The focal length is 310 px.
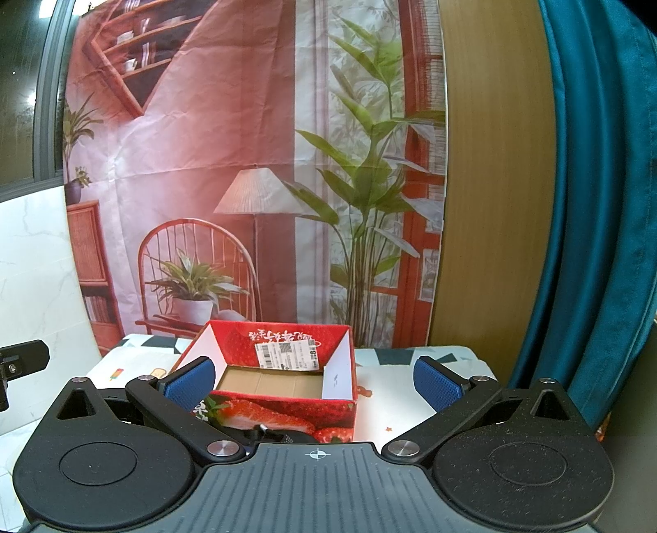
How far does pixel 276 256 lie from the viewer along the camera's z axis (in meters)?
0.85

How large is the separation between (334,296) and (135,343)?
0.61 m

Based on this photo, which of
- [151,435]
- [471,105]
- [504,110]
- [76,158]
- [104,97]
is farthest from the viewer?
[76,158]

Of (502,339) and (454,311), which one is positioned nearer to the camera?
(502,339)

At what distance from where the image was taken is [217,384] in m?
0.63

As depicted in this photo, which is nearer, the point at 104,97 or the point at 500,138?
the point at 500,138

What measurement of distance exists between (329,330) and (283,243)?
0.31 meters

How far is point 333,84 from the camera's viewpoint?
0.66 metres

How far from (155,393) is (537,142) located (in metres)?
0.81

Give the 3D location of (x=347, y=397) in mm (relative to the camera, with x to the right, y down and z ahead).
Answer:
(47, 169, 448)

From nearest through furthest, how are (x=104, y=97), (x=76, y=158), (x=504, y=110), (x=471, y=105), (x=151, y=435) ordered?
1. (x=151, y=435)
2. (x=504, y=110)
3. (x=471, y=105)
4. (x=104, y=97)
5. (x=76, y=158)

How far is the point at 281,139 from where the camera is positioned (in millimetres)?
724

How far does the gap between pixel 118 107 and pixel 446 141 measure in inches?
38.67

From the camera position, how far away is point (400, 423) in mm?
527

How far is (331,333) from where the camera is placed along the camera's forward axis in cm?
63.6

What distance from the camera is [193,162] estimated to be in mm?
762

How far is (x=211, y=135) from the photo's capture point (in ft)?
2.40

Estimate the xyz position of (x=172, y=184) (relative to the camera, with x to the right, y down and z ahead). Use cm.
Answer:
(-41.7, -29.8, 78.9)

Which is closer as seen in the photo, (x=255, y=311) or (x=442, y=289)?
(x=442, y=289)

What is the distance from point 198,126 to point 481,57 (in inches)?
30.69

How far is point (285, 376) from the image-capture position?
66.1cm

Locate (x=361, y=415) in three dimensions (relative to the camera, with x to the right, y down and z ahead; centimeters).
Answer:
(8.8, 24.8, 55.8)

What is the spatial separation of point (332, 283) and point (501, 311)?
18.90 inches
